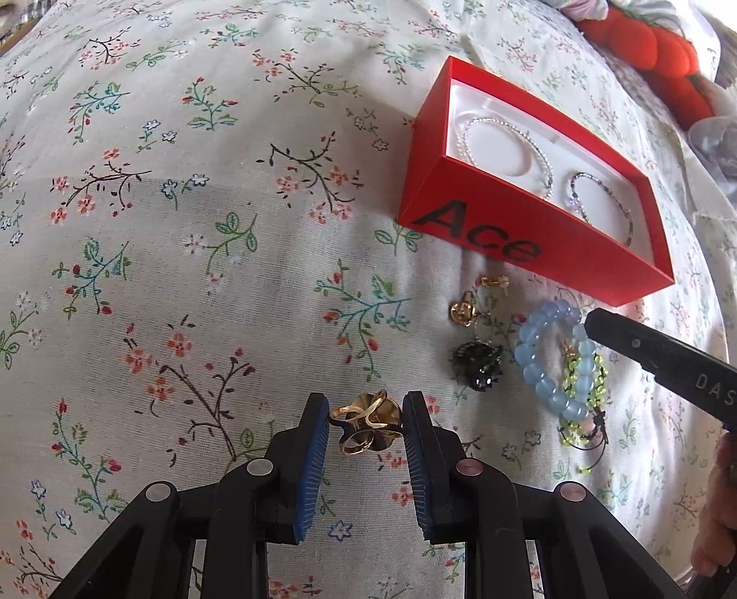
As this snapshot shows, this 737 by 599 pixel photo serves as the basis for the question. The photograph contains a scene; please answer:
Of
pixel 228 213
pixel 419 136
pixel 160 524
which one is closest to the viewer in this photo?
pixel 160 524

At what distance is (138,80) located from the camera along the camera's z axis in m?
0.146

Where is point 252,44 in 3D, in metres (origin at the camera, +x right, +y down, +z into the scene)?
(-0.086, -0.195, 0.180)

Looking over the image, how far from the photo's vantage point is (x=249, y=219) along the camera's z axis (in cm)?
14.9

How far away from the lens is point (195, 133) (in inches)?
5.96

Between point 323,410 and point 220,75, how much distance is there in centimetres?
21.2

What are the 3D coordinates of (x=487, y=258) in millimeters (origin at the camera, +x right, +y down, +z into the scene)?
(69, -31, 190)

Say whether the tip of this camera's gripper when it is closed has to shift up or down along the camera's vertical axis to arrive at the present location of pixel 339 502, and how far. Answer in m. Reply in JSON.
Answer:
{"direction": "down", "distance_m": 0.046}

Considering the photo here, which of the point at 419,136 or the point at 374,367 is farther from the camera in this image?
the point at 419,136

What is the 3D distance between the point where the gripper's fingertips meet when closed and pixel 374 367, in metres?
0.023

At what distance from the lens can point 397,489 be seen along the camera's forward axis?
13.5 centimetres

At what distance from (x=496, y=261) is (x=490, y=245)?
1.6 centimetres

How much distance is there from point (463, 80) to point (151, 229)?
19.1cm

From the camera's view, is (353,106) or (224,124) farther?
(353,106)

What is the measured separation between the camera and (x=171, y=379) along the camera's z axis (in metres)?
0.122

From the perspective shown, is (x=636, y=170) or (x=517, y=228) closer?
(x=517, y=228)

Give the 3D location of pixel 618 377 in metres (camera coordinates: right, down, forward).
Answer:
(0.180, 0.048, 0.194)

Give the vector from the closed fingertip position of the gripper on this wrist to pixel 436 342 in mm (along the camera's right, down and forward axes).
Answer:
(33, -19, 35)

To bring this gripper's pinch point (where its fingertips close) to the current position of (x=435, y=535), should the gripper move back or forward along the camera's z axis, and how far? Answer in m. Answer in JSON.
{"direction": "back", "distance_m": 0.068}

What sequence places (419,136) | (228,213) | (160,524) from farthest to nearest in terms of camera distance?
(419,136)
(228,213)
(160,524)

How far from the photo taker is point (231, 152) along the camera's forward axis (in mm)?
153

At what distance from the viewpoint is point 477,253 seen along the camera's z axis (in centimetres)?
19.0

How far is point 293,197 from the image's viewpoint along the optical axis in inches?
6.16

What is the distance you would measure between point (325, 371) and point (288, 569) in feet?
0.300

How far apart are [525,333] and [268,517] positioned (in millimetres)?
158

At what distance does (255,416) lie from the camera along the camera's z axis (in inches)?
5.14

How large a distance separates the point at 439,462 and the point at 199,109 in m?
0.212
